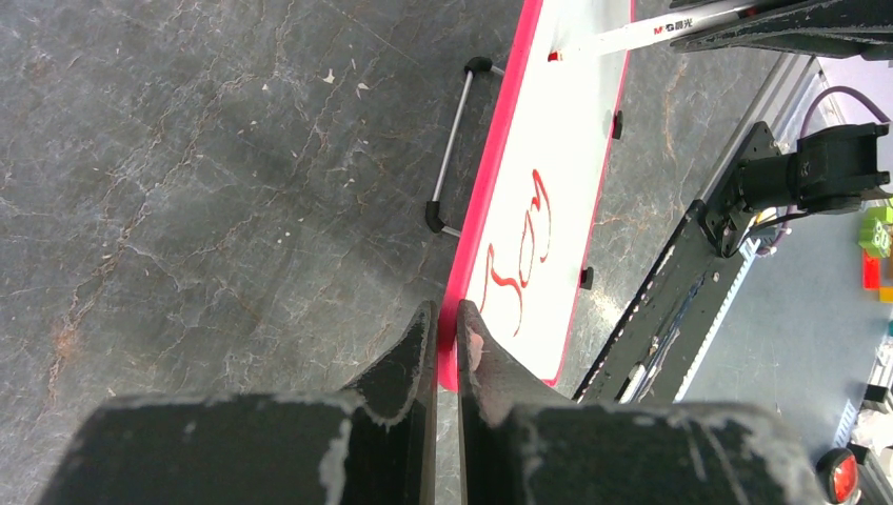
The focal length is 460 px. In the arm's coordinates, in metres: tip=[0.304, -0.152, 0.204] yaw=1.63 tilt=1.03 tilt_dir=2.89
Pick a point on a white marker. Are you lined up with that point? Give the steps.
White marker: pixel (674, 25)
Going straight down, the gripper lands at: (324, 297)
Error right in the image ≈ 0.088 m
Error up in the image ≈ 0.109 m
Image right, in the arm's axes = (cos(yaw), sin(yaw)) = (cos(1.63), sin(1.63)) = (-0.059, 0.998)
Image up, in the arm's axes = (-sin(yaw), cos(yaw)) = (-0.998, -0.059)
Move = error right × image right + error up × image up = 0.088 × (-0.059, 0.998) + 0.109 × (-0.998, -0.059) = (-0.114, 0.081) m
Target = tip + move = (0.304, -0.152) + (-0.114, 0.081) = (0.190, -0.071) m
Length of the move = √((-0.114)² + 0.081²) = 0.140 m
Lined up (within 0.02 m)? 0.140 ≥ 0.02, so no
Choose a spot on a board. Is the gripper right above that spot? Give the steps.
Board: pixel (519, 260)
Going straight down, the gripper lands at: (324, 297)
Error right in the image ≈ 0.053 m
Error up in the image ≈ 0.019 m
Image right, in the arm's axes = (cos(yaw), sin(yaw)) = (cos(1.63), sin(1.63)) = (-0.059, 0.998)
Image up, in the arm's axes = (-sin(yaw), cos(yaw)) = (-0.998, -0.059)
Move = error right × image right + error up × image up = 0.053 × (-0.059, 0.998) + 0.019 × (-0.998, -0.059) = (-0.022, 0.052) m
Target = tip + move = (0.304, -0.152) + (-0.022, 0.052) = (0.282, -0.100) m
Length of the move = √((-0.022)² + 0.052²) = 0.056 m
Lined up (within 0.02 m)? 0.056 ≥ 0.02, so no
